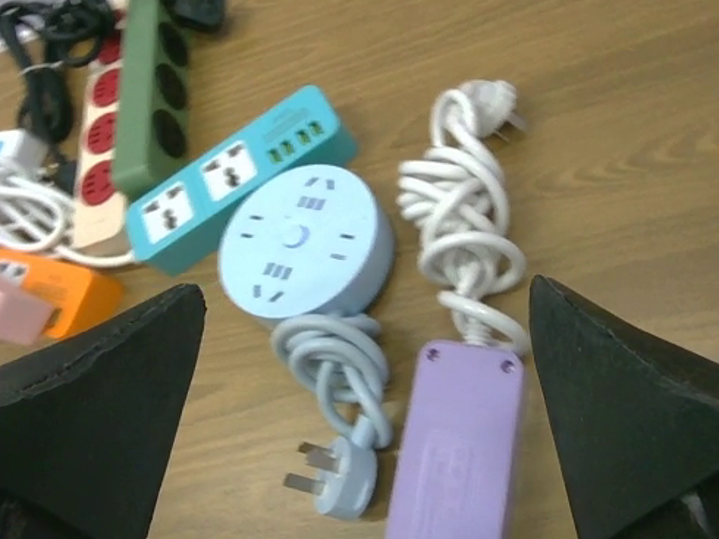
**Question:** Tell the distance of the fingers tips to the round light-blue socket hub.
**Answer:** 18 centimetres.

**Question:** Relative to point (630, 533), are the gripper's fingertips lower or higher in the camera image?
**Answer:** Higher.

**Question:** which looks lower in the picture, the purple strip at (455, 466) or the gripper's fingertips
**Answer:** The purple strip at (455, 466).

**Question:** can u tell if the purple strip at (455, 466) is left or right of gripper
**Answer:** Right.

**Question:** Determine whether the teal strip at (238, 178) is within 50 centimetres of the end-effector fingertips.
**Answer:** Yes.

